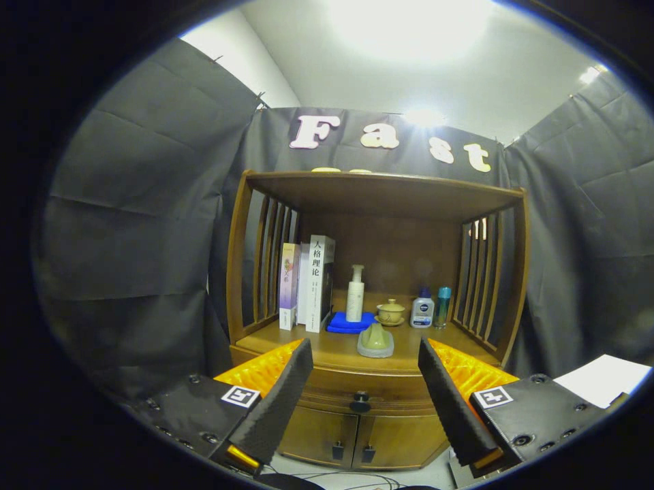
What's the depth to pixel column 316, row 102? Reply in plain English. I'd say 226.0 centimetres.
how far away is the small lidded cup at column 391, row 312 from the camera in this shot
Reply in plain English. 57.0 centimetres from the camera.
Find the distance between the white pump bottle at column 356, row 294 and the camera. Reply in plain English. Its depth is about 58.9 centimetres.
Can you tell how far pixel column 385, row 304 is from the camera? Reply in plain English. 60.8 centimetres.
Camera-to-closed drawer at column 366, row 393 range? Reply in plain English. Approximately 31.3 centimetres.
